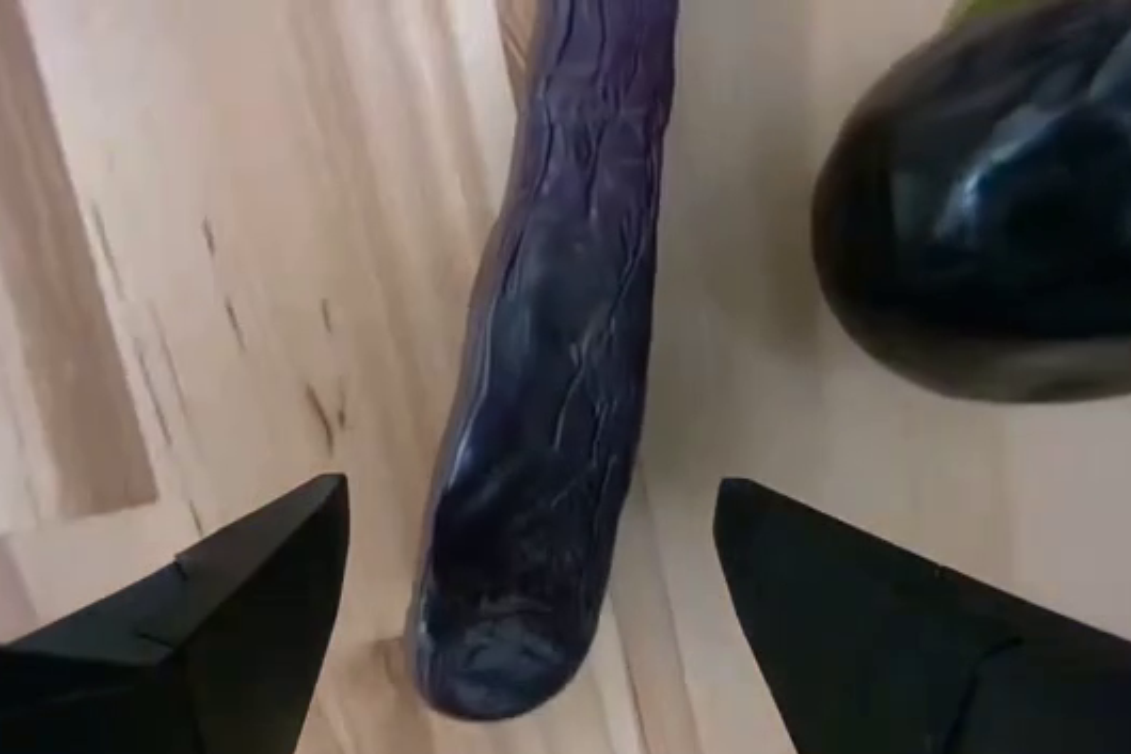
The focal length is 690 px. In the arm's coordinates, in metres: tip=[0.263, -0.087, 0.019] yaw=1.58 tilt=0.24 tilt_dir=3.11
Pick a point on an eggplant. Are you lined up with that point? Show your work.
Eggplant: pixel (555, 364)
Where the gripper would land: (548, 510)
Offset right in the picture ≈ 0.001 m
Offset up in the picture ≈ 0.023 m
Picture right, in the arm's axes = (cos(yaw), sin(yaw)) = (cos(1.58), sin(1.58)) = (-0.009, 1.000)
Picture up, in the arm's axes = (-sin(yaw), cos(yaw)) = (-1.000, -0.009)
Move = offset right · picture right + offset up · picture up = 0.001 · (-0.009, 1.000) + 0.023 · (-1.000, -0.009) = (-0.023, 0.001) m
New position = tip + move = (0.263, -0.087) + (-0.023, 0.001) = (0.240, -0.086) m
Distance to move = √((-0.023)² + 0.001²) = 0.023 m
Lined up (within 0.02 m)? 0.023 ≥ 0.02, so no
